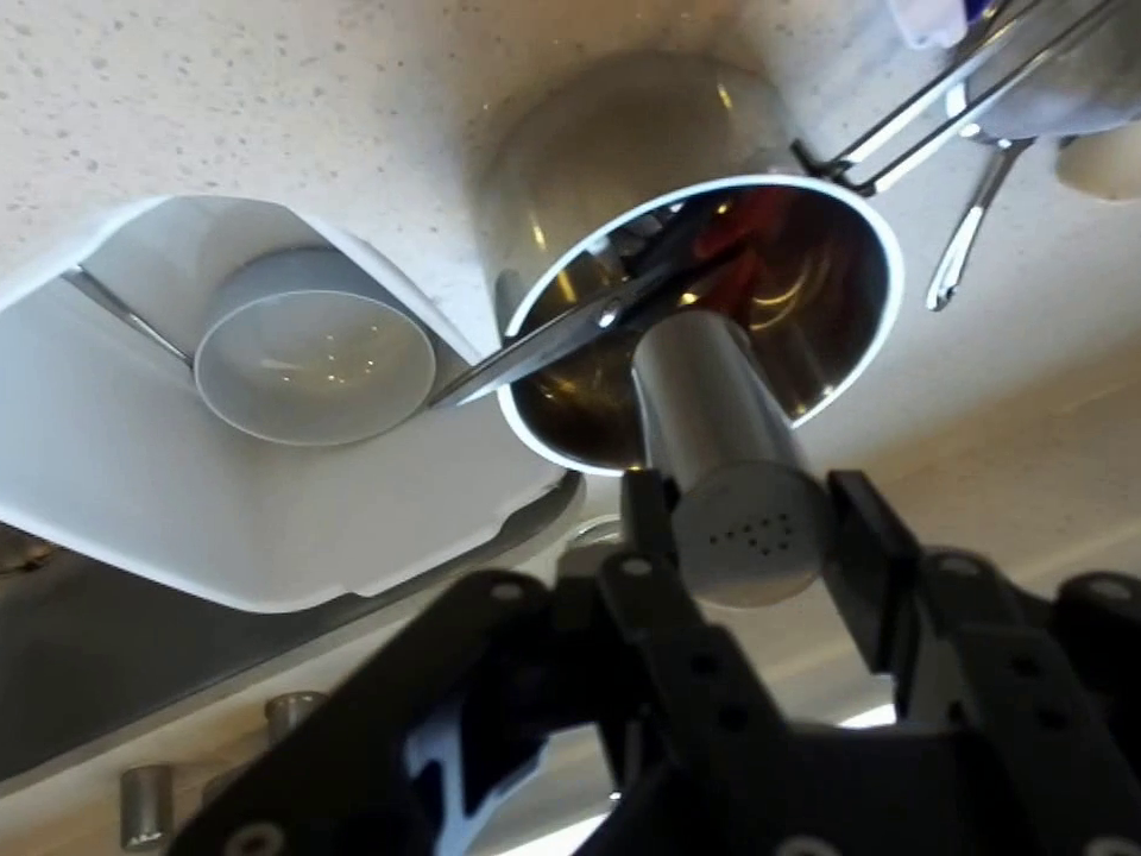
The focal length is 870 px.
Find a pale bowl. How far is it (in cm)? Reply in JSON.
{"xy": [316, 379], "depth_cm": 71.8}
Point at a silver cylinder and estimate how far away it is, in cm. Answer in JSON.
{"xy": [711, 388], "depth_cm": 17.9}
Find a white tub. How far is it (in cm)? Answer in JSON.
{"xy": [89, 457], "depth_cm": 61.2}
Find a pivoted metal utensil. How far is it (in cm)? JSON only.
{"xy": [559, 342], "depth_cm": 34.4}
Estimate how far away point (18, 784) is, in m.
0.766
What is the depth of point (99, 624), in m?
0.812
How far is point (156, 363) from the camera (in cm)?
69.7
